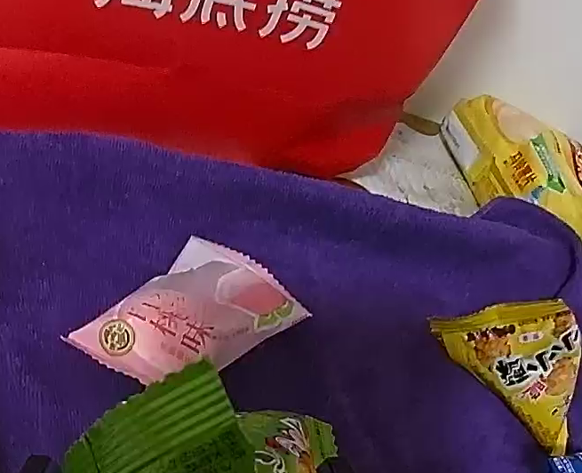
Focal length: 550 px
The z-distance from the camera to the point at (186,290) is 18.2 cm.
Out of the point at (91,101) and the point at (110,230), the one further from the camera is the point at (91,101).
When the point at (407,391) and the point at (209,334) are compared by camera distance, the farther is the point at (407,391).
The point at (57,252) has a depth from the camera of 18.1 cm.
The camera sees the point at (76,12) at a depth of 18.9 cm.
